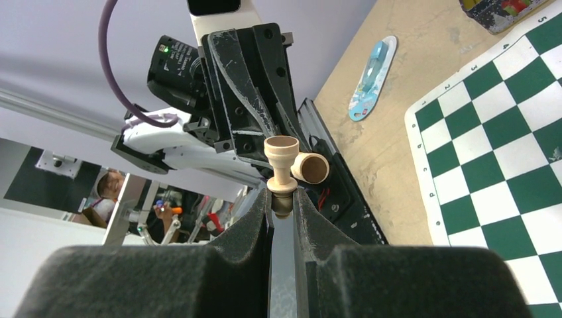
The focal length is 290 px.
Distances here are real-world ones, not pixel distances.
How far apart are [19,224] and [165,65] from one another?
3031 millimetres

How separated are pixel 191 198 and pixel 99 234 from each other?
66.26 inches

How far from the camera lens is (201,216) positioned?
1596 mm

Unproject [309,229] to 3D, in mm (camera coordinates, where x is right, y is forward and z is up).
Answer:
(7, 90, -21)

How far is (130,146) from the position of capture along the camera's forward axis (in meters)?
0.498

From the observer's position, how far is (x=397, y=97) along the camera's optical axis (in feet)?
1.535

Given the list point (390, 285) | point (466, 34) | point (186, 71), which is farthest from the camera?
point (466, 34)

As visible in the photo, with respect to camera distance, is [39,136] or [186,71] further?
[39,136]

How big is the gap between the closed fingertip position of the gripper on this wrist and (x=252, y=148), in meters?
0.092

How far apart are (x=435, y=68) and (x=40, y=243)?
3085 mm

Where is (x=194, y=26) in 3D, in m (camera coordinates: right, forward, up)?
(-0.073, 0.226, 0.109)

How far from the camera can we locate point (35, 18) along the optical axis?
1.893 ft

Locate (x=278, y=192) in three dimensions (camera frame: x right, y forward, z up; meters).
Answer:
(-0.004, 0.134, -0.013)

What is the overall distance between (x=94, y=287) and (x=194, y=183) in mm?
1096

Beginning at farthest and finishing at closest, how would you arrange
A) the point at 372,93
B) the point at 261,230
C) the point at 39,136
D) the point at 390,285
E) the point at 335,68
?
the point at 39,136 → the point at 335,68 → the point at 372,93 → the point at 261,230 → the point at 390,285

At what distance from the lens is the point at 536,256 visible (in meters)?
0.245

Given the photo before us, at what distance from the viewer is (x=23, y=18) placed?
57.5 cm

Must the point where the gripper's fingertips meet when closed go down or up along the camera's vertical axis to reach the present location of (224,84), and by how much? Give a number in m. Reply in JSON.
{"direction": "up", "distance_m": 0.076}

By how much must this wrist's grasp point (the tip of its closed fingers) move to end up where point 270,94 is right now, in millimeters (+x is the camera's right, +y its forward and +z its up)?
(-10, 63, 66)

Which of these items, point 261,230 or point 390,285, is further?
point 261,230

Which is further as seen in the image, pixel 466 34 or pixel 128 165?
pixel 128 165

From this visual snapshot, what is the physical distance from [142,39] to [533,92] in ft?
2.245

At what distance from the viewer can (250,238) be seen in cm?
8.2

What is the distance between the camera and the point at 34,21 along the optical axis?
0.579 meters

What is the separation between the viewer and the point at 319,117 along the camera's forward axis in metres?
0.686

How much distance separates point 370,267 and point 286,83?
0.634 ft

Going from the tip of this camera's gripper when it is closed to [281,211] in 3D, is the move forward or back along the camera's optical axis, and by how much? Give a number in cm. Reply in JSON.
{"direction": "back", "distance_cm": 4.3}
